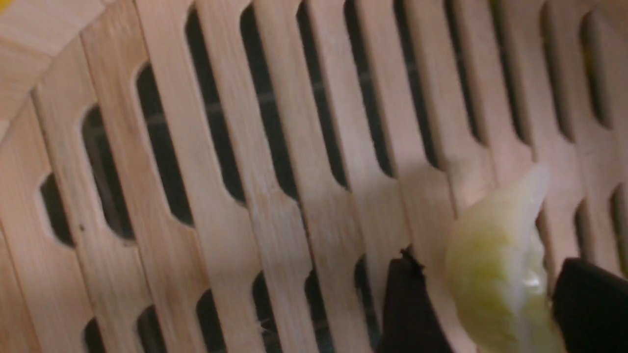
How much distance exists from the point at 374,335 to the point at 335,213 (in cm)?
3.8

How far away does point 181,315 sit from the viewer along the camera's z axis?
0.411ft

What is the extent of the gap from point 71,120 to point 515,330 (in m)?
0.131

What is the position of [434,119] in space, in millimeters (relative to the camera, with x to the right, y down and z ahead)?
(37, -20, 141)

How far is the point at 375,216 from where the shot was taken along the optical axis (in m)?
0.135

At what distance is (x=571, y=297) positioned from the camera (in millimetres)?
102

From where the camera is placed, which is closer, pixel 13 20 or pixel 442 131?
pixel 13 20

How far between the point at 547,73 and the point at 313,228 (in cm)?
8.8

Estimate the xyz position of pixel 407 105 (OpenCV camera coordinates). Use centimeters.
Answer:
(2.8, -2.4, 13.8)

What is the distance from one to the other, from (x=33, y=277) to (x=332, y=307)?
83mm

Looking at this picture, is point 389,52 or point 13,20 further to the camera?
point 389,52

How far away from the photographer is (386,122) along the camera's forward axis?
0.136 m

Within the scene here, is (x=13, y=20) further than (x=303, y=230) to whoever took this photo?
No

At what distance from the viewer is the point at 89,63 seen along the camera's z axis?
12.0 centimetres

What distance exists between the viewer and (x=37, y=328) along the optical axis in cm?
12.1

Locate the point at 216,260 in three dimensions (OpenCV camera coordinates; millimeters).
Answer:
(-29, 22, 125)

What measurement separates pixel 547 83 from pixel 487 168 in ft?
0.106

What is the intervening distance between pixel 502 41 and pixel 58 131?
131mm

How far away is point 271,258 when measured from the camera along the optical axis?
12.9 centimetres

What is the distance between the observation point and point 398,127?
0.138m

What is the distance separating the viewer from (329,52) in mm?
128
